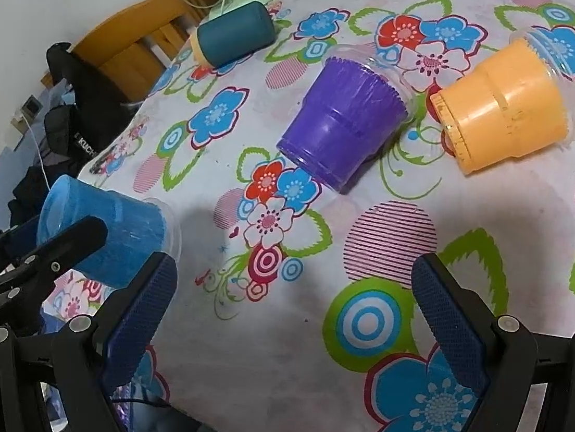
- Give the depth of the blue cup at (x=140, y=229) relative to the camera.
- 7.0 in
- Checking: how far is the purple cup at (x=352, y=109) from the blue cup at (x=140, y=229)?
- 5.8 in
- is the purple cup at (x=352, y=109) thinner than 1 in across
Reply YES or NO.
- NO
